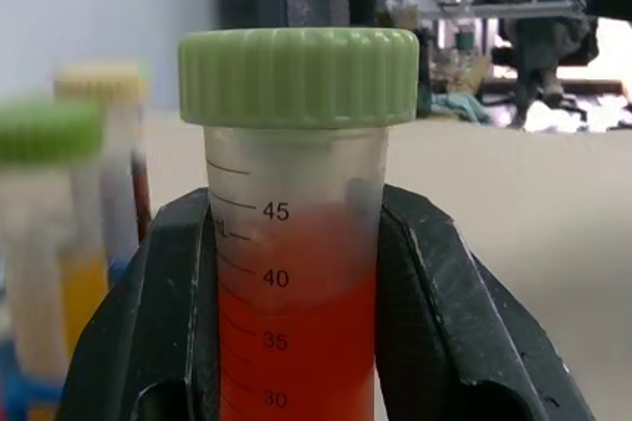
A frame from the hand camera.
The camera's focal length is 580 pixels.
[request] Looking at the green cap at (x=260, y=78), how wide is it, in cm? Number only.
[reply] 1.2
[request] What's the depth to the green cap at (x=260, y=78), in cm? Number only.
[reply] 7.1
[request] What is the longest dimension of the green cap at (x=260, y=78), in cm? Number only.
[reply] 3.2
